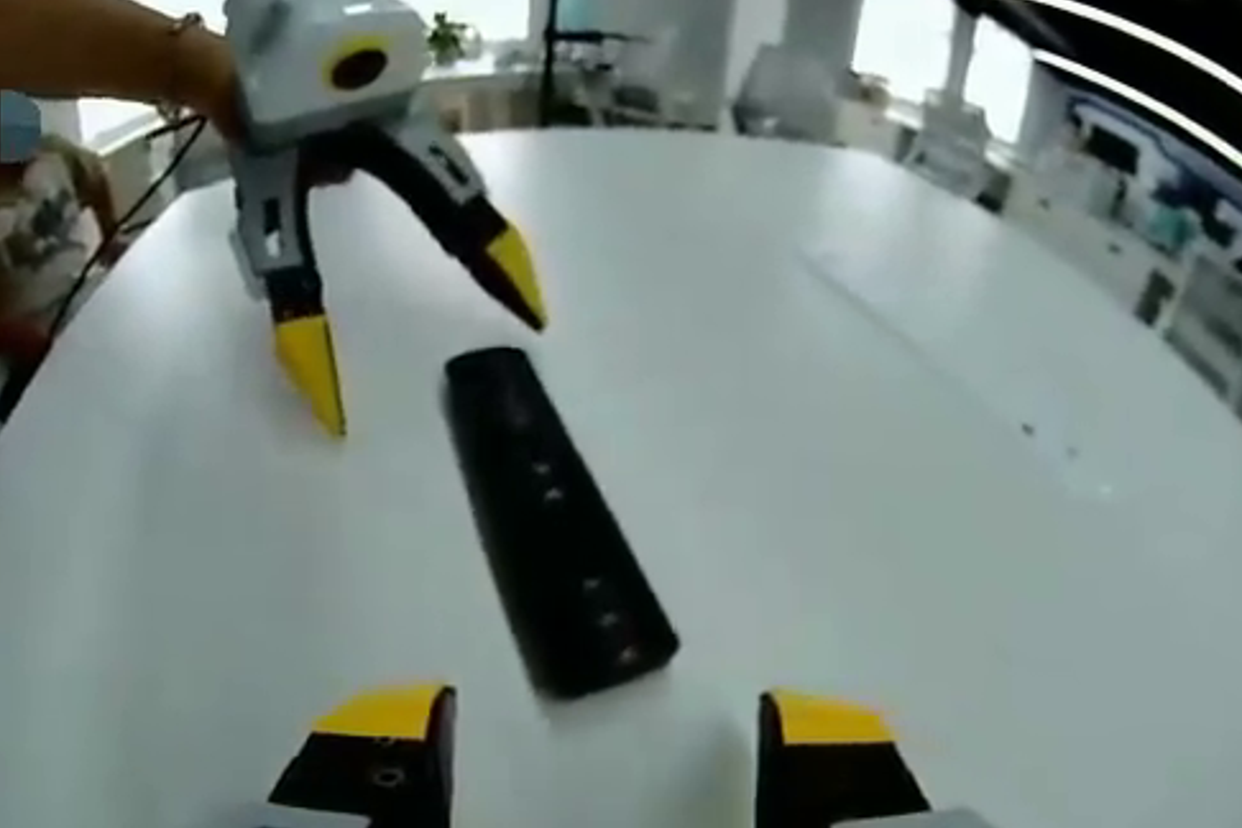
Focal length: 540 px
1. Grasp planning: width of the long black remote control at (583, 612)?
1.6 inches.
